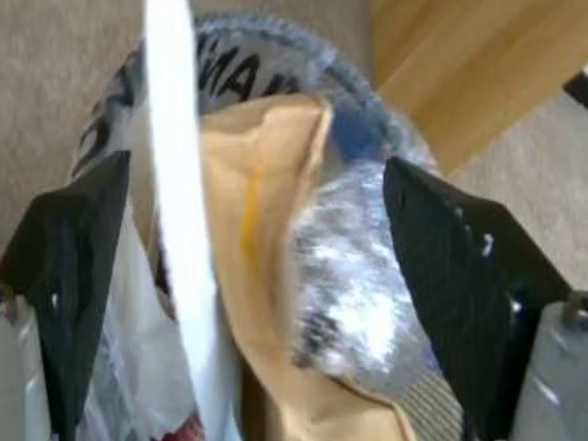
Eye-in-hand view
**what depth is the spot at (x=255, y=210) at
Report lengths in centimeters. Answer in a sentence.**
Along the camera's viewing axis, the spot at (x=255, y=210) is 23.7cm out.

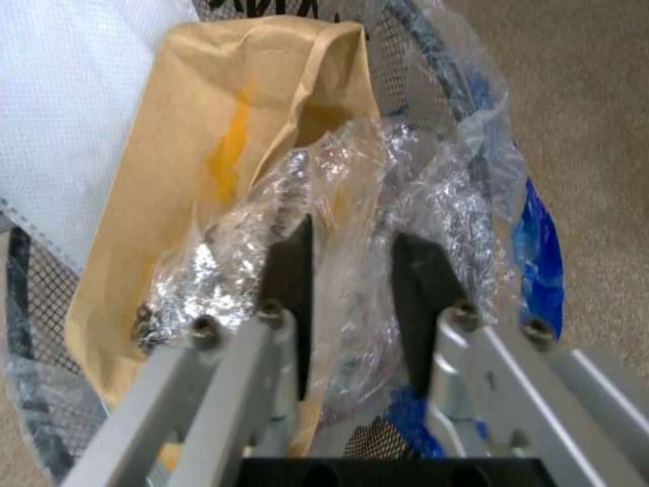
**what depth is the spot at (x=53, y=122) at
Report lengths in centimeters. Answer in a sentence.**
Along the camera's viewing axis, the spot at (x=53, y=122) is 16.2cm out.

